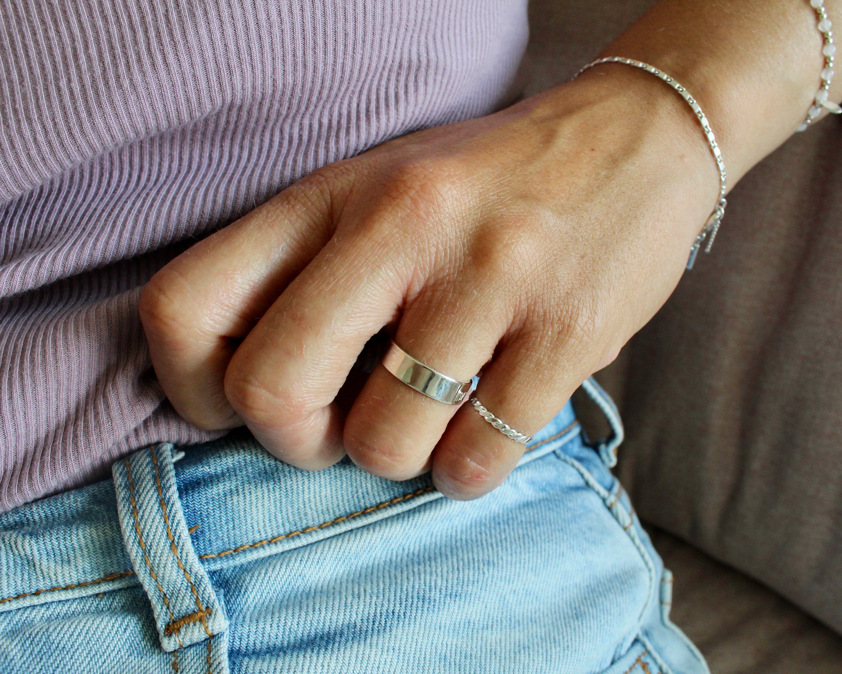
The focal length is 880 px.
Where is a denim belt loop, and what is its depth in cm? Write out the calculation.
Position in the image: (165, 550)
Opposite edges: (135, 452), (194, 643)
Apparent size = √((194 - 135)² + (643 - 452)²) = 200 px
Real size ≈ 4.1 cm
Distance from the camera = focal length · real size / apparent size = 880 · 4.1 / 200 = 18.0 cm
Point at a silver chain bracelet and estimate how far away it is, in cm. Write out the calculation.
Position in the image: (710, 137)
Opposite edges: (641, 61), (718, 230)
Apparent size = √((718 - 641)² + (230 - 61)²) = 186 px
Real size ≈ 4.8 cm
Distance from the camera = focal length · real size / apparent size = 880 · 4.8 / 186 = 22.7 cm
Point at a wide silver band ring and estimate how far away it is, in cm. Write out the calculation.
Position in the image: (424, 377)
Opposite edges: (384, 356), (463, 398)
Apparent size = √((463 - 384)² + (398 - 356)²) = 89 px
Real size ≈ 1.9 cm
Distance from the camera = focal length · real size / apparent size = 880 · 1.9 / 89 = 18.8 cm
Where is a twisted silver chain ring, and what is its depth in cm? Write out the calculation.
Position in the image: (500, 424)
Opposite edges: (471, 402), (528, 442)
Apparent size = √((528 - 471)² + (442 - 402)²) = 70 px
Real size ≈ 1.5 cm
Distance from the camera = focal length · real size / apparent size = 880 · 1.5 / 70 = 18.9 cm
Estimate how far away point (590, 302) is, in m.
0.19
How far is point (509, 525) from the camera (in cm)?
21.1
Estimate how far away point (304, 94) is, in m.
0.19
